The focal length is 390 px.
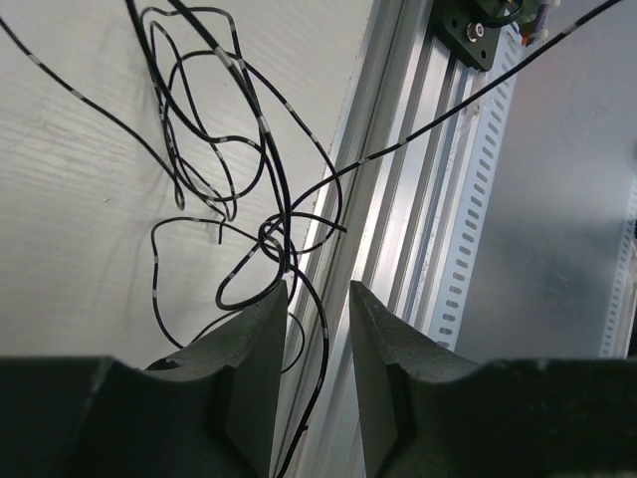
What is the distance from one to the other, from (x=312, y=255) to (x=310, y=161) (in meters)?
0.054

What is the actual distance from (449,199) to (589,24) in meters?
0.318

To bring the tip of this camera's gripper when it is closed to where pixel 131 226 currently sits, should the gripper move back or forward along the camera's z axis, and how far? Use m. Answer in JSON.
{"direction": "forward", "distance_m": 0.021}

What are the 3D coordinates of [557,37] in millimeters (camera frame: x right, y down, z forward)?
(226, -198, 368)

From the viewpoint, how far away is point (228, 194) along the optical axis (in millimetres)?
196

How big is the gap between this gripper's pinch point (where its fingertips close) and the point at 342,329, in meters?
0.108

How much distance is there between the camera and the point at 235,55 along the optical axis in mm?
192

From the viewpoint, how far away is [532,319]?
1.337 feet

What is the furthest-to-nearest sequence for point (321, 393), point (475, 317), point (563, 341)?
point (563, 341)
point (475, 317)
point (321, 393)

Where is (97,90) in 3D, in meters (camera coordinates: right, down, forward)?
(-0.092, -0.064, 0.159)

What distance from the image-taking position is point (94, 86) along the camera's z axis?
6.22 inches

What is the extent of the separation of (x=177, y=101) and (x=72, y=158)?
0.170ft

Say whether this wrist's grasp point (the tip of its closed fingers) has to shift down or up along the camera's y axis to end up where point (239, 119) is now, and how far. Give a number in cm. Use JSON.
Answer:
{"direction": "up", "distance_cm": 8.0}

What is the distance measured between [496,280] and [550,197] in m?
0.127

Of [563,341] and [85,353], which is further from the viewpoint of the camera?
[563,341]

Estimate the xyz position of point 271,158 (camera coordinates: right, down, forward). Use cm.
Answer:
(-2.7, -4.6, 20.9)

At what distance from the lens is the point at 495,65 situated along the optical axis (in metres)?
0.325

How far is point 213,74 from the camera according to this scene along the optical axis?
0.613 feet

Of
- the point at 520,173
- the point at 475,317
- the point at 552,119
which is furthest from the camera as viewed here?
the point at 552,119

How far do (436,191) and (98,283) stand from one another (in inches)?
9.08

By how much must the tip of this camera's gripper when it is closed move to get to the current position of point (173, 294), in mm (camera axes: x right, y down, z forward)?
(-68, 6, 35)

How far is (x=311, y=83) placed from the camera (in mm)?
221

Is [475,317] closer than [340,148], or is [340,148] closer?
[340,148]

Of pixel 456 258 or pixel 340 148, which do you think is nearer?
pixel 340 148

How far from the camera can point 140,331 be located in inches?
6.95

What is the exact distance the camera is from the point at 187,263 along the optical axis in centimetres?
18.7
